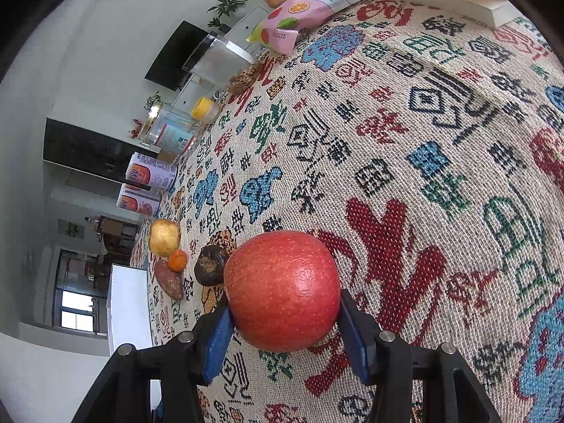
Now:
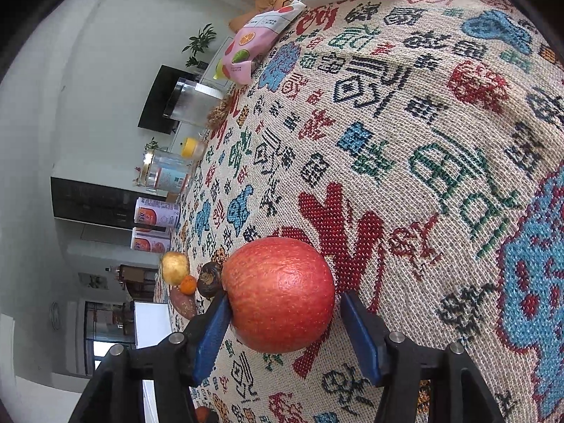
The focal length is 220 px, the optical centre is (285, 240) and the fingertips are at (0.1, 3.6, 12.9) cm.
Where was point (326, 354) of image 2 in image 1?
[351, 379]
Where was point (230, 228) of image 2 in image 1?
[242, 211]
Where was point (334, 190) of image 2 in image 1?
[395, 209]
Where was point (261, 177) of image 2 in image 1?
[296, 163]
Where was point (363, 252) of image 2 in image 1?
[418, 286]
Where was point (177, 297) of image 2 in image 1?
[163, 272]
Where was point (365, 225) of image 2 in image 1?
[426, 259]
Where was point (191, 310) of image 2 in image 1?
[177, 289]
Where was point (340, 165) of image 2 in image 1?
[408, 183]
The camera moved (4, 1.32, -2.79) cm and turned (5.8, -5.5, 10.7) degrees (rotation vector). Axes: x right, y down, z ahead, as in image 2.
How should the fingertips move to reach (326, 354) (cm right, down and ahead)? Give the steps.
Same point in image 1: (351, 379)
Lens distortion: too large to triangulate
Depth by eye ≈ 12.5 cm
Right of the camera ≈ 2.6 cm
Down from the camera ≈ 7.3 cm
Offset = (right, down, depth) − fingertips = (2.6, 7.3, 12.5) − (0.1, 3.6, 12.9) = (2.5, 3.7, -0.4) cm
Between the fingers? no
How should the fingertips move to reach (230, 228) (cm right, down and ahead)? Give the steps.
Same point in image 1: (242, 211)
Lens distortion: small
Corrected for the turn = (242, 211) rotated by (-5.8, 5.5, -10.7) degrees = (261, 240)
Disparity in x = 261 − 230 = 31 px
Pixels from centre = 261 − 285 = -24 px
Depth = (focal length × move right − pixels from centre × move ahead) ÷ disparity = (220 × 4 − (-24) × (-2.79)) ÷ 31 = (880 − 66.96) ÷ 31 = 813.04 ÷ 31 = 26.2 cm
Right of the camera ≈ -6.7 cm
Down from the camera ≈ -1.5 cm
Offset = (right, down, depth) − fingertips = (-6.7, -1.5, 26.2) − (0.1, 3.6, 12.9) = (-6.8, -5.1, 13.3) cm
Between the fingers? no
